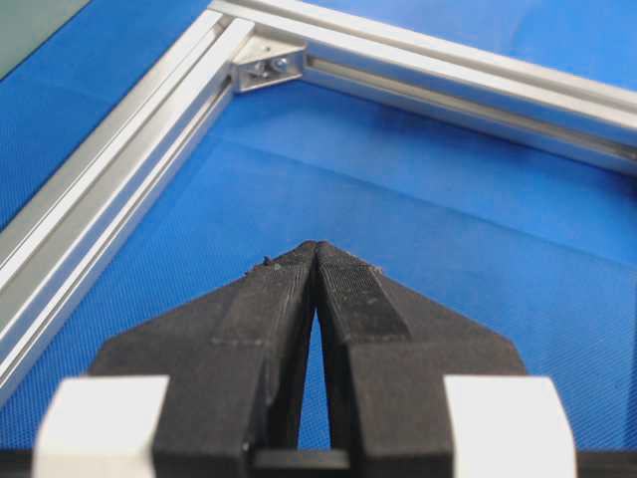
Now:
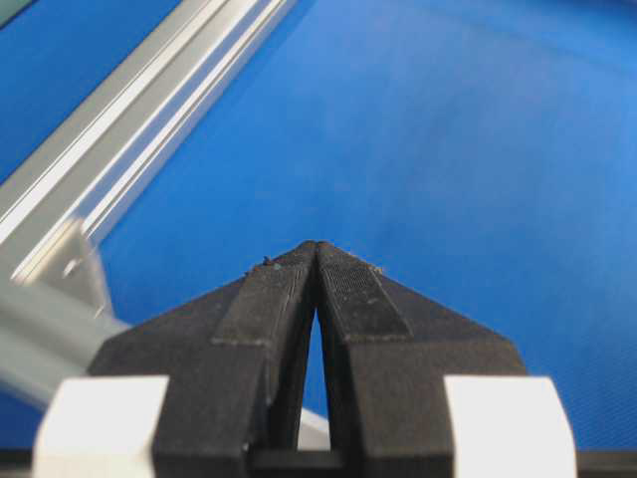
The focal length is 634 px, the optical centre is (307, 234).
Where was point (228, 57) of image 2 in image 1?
[91, 254]
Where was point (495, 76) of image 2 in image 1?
[399, 251]
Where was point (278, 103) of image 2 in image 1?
[152, 303]
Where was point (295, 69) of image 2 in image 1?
[174, 256]
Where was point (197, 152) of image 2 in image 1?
[52, 379]
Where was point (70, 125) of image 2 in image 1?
out of view
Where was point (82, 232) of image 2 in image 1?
out of view
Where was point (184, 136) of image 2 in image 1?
[37, 359]
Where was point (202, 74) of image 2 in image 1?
[55, 285]
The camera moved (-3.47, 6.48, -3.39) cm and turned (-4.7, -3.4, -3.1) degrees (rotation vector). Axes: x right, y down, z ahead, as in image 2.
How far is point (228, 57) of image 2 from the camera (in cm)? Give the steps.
Same point in image 1: (91, 254)
Lens distortion: small
Corrected for the turn = (91, 254) rotated by (4.7, 3.4, 3.1) degrees = (133, 192)
Parallax in y = 192 - 57 = 135 px
Pixels from centre = 192 - 234 = -42 px
Depth = (focal length * move down - pixels from centre * move ahead) / parallax = (634 * 6.48 - (-42) * (-3.39)) / 135 = (4108.32 - 142.38) / 135 = 3965.94 / 135 = 29.4 cm
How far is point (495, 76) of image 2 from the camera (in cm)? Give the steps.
Same point in image 1: (399, 251)
Lens distortion: small
Corrected for the turn = (399, 251) rotated by (4.7, 3.4, 3.1) degrees = (438, 205)
Parallax in y = 205 - 76 = 129 px
Pixels from centre = 205 - 234 = -29 px
Depth = (focal length * move down - pixels from centre * move ahead) / parallax = (634 * 6.48 - (-29) * (-3.39)) / 129 = (4108.32 - 98.31) / 129 = 4010.01 / 129 = 31.1 cm
